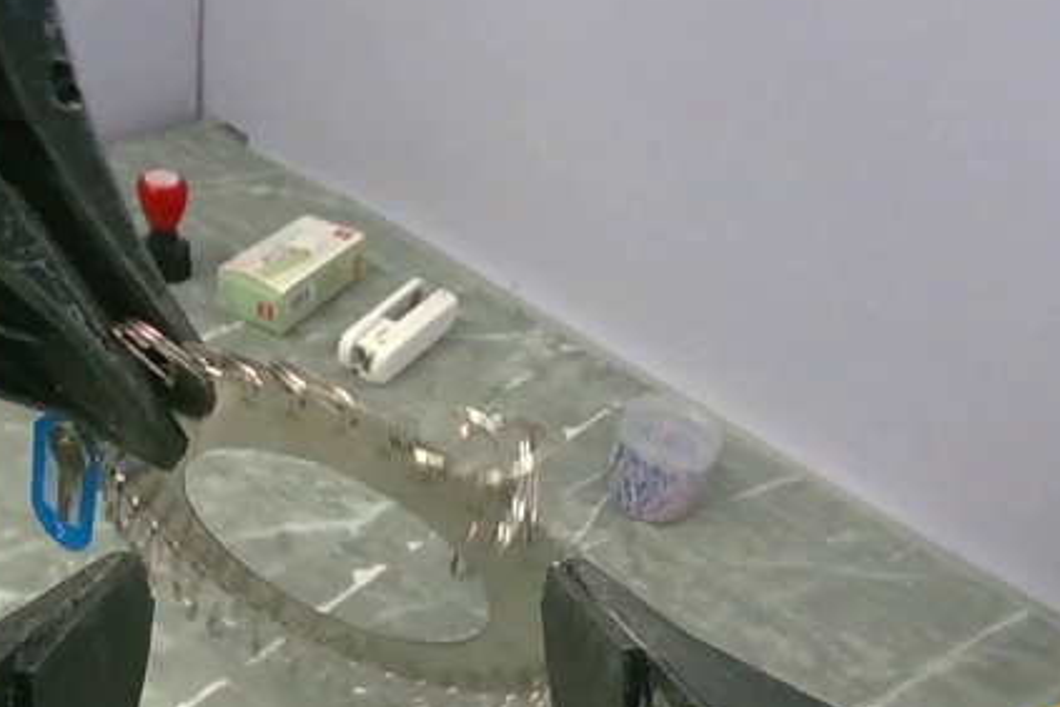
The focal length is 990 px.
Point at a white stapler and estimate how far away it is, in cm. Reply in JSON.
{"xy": [412, 317], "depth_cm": 68.2}
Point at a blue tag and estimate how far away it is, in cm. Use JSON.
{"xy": [68, 530], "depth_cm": 25.7}
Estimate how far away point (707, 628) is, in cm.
54.0
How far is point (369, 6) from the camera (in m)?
0.773
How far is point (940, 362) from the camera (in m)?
0.589
